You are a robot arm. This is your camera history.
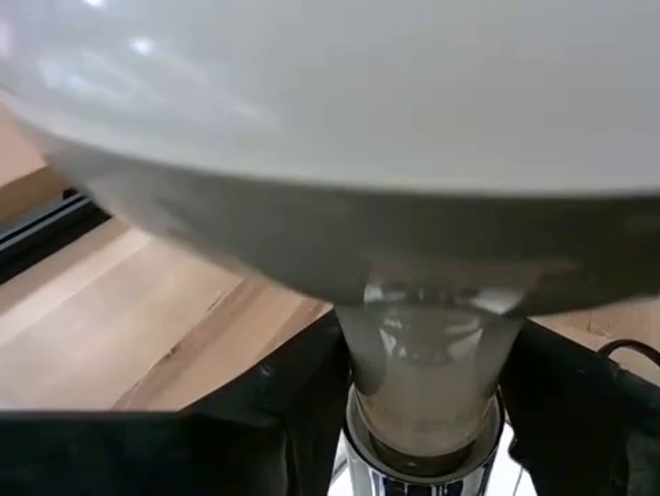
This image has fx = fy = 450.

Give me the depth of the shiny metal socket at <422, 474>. 0.098 meters
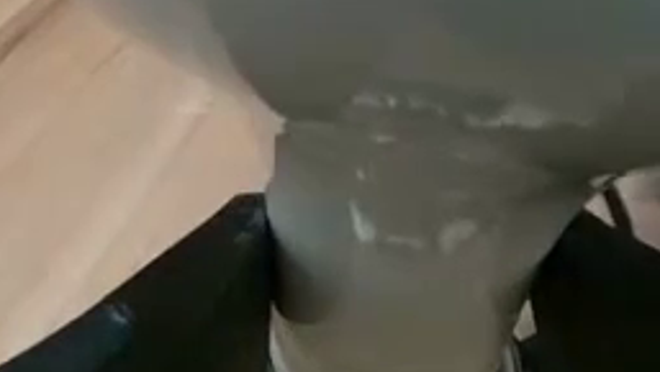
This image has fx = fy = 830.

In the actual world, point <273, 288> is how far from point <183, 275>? 0.018 meters
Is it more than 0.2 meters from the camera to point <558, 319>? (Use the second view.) no
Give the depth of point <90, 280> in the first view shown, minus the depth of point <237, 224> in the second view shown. 0.182 meters
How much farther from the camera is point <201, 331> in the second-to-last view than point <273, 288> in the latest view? 0.137 meters
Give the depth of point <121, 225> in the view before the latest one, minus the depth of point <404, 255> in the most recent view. 0.249 meters
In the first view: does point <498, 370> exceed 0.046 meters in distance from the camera yes
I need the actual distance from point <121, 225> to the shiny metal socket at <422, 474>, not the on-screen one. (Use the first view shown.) 0.292 meters
